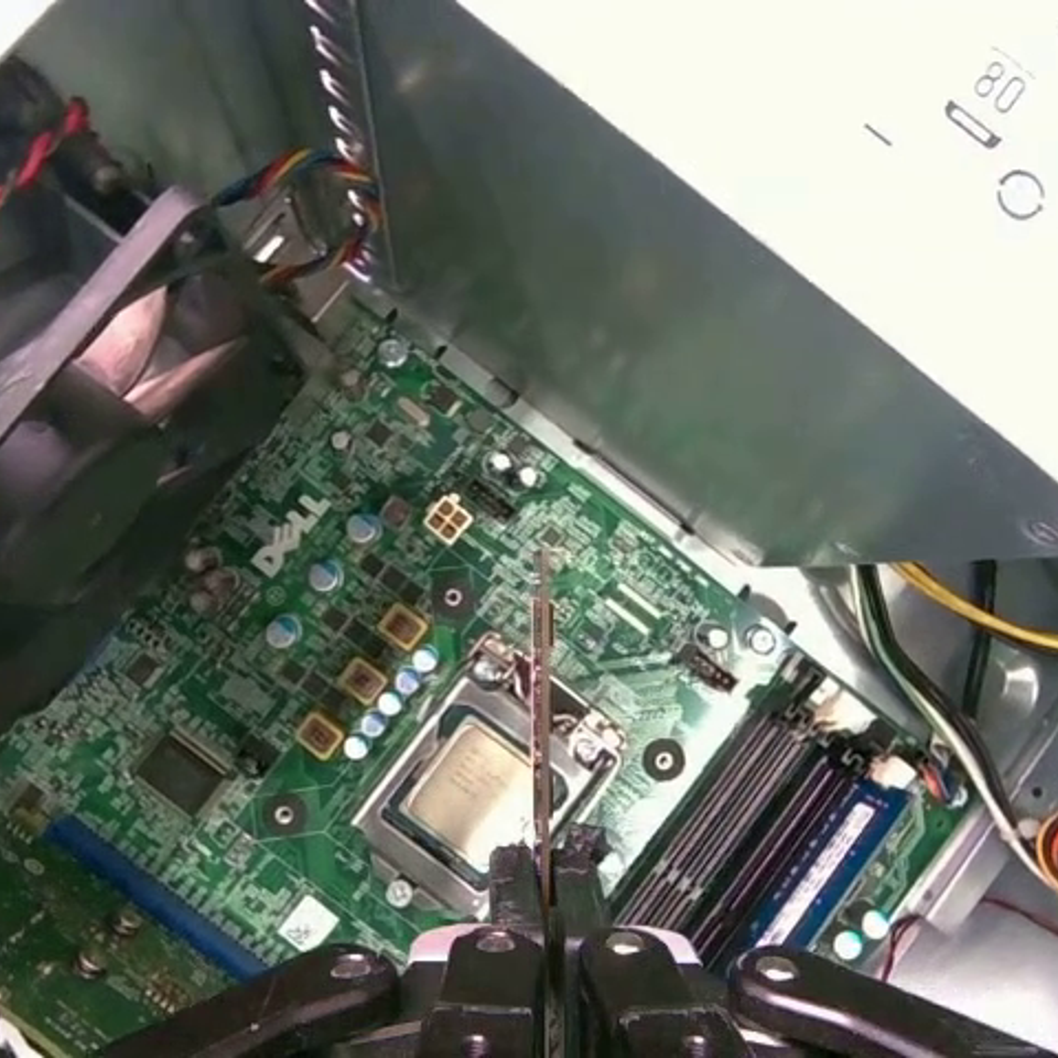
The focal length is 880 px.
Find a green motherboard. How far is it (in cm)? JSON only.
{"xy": [230, 739], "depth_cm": 23.9}
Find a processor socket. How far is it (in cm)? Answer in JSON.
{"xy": [450, 803], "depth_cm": 23.6}
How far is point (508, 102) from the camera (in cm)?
11.9
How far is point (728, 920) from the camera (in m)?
0.236
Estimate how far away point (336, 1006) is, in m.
0.094
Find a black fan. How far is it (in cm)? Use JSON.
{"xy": [23, 563], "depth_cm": 13.4}
